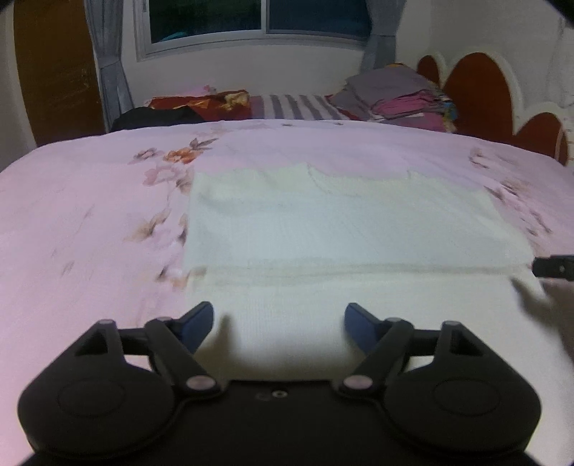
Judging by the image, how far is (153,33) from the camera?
1246 millimetres

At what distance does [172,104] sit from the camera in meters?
1.19

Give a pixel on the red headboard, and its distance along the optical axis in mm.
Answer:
(477, 93), 985 mm

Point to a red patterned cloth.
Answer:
(201, 104)

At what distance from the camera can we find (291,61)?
151.4 centimetres

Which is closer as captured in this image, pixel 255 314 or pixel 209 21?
pixel 255 314

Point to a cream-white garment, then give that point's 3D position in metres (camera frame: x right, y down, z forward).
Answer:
(341, 222), at (0.059, -0.019, 0.262)

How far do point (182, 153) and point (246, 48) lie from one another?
1.58m

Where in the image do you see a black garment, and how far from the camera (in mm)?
(154, 118), 909 mm

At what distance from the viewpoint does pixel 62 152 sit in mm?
399

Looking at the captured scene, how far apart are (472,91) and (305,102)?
1039 mm

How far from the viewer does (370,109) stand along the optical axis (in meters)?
1.24

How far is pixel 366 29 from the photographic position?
54.22 inches

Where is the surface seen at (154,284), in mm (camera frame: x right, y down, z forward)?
(-108, 36, 203)

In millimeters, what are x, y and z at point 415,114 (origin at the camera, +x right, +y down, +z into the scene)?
(689, -658, 1131)

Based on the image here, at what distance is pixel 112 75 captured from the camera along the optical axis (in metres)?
1.23

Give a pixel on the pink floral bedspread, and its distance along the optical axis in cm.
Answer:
[90,215], 26.3 cm

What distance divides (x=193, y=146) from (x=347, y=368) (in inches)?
14.62

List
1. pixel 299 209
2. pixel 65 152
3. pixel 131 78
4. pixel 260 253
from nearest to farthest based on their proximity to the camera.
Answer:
pixel 260 253 → pixel 299 209 → pixel 65 152 → pixel 131 78

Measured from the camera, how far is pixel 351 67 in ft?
5.11

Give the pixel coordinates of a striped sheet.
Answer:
[294,106]

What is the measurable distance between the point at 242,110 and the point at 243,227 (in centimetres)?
100.5

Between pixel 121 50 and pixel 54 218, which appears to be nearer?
pixel 54 218
